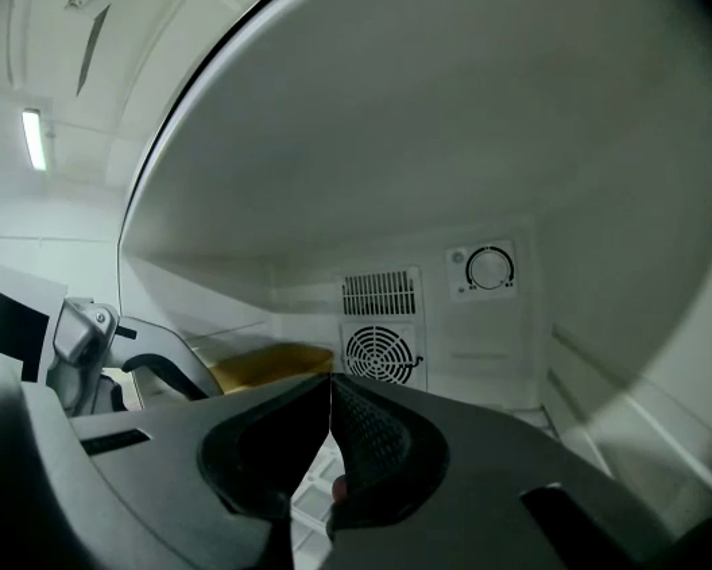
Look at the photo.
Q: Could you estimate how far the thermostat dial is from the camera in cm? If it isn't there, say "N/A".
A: 18.0 centimetres.
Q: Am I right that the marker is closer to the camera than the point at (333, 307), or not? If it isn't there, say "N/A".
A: N/A
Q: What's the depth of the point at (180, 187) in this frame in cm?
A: 6.6 centimetres.
